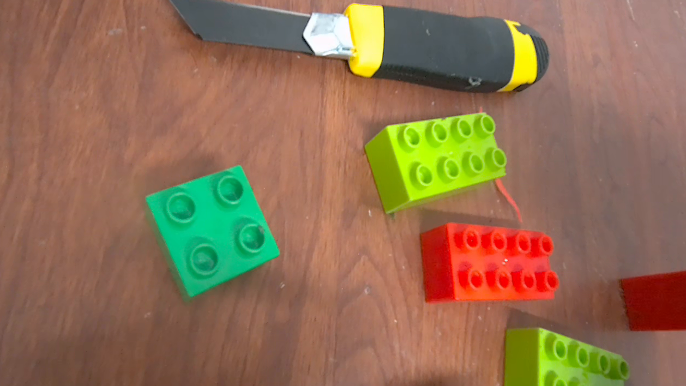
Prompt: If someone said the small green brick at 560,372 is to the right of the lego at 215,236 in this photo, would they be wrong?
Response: no

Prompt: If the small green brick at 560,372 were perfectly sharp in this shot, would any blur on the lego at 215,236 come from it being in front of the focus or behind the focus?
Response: in front of the focus

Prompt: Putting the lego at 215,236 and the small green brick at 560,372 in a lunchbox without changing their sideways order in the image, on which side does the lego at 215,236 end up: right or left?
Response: left

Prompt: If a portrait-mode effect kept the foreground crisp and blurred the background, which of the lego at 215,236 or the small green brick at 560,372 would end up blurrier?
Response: the small green brick

